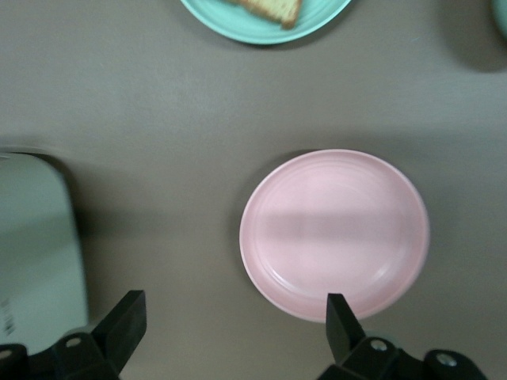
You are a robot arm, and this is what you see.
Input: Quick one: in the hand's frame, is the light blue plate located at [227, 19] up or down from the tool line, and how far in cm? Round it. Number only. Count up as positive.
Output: +22
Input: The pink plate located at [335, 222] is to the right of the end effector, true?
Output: yes
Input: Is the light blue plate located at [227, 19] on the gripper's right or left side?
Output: left
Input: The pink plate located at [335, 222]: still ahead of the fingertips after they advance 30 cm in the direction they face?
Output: no
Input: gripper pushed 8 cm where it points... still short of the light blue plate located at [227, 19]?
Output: yes
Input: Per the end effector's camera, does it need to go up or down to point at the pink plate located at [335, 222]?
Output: up
